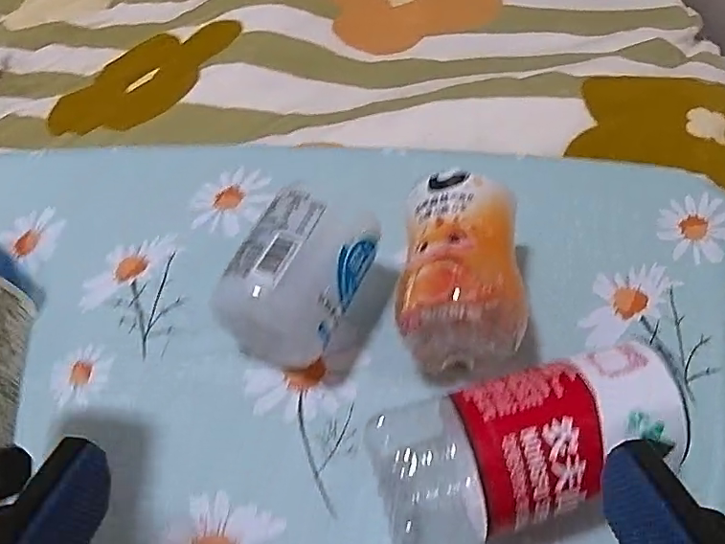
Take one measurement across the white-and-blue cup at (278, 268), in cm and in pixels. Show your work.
Actual span ≈ 5.8 cm
Edges: (238, 248), (349, 305)
Apparent span = √((349 - 238)² + (305 - 248)²) = 125 px
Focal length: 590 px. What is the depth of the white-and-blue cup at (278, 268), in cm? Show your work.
Depth = focal length · actual span / apparent span = 590 · 5.8 / 125 = 27.4 cm
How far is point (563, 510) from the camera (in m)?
0.207
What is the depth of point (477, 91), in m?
0.556
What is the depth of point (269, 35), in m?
0.748
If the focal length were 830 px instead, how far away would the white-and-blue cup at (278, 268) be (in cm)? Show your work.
Depth = focal length · actual span / apparent span = 830 · 5.8 / 125 = 38.5 cm
